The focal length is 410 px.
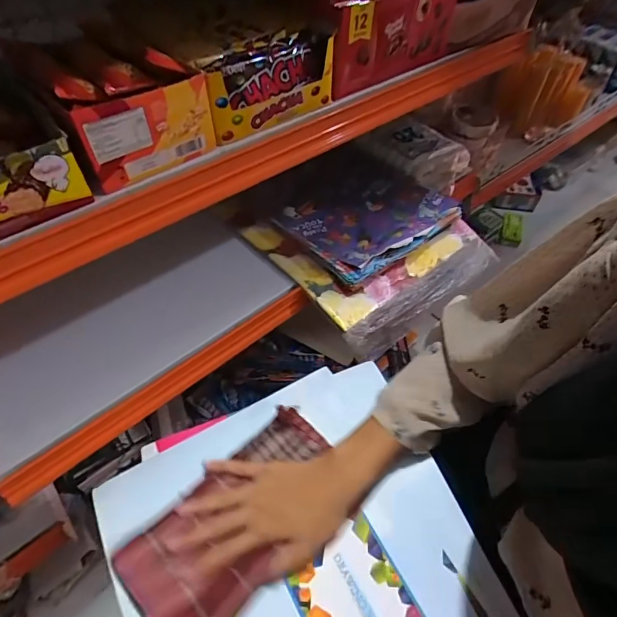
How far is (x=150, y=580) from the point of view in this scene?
38.1 centimetres

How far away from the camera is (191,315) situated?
0.686 metres

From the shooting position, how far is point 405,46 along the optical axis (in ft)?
1.543

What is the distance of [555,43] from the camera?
101.3cm

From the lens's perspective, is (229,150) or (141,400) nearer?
(229,150)

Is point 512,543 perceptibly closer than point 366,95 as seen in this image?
Yes

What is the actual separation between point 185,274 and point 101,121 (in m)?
0.346

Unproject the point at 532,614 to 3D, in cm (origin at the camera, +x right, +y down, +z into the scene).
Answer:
(19.8, 26.9, 36.3)

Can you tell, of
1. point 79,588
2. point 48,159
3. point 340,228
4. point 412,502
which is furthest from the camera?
point 79,588

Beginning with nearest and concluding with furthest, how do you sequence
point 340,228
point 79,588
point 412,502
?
point 412,502 → point 340,228 → point 79,588

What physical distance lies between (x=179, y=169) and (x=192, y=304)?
1.090ft

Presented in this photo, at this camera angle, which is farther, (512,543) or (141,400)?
(141,400)

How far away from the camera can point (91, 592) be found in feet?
2.394

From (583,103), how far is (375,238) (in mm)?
779

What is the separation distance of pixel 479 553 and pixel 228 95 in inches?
19.40

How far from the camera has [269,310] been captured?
1.901 feet

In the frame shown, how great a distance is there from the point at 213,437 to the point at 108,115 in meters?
0.350

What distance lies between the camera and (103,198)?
34.5 centimetres

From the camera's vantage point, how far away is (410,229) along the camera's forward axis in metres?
0.643

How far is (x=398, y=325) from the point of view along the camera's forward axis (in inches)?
23.69

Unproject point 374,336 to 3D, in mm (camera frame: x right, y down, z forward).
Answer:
(93, 40, 582)

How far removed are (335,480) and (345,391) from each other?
0.425 ft

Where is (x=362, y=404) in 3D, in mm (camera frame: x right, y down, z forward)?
(64, 116, 496)
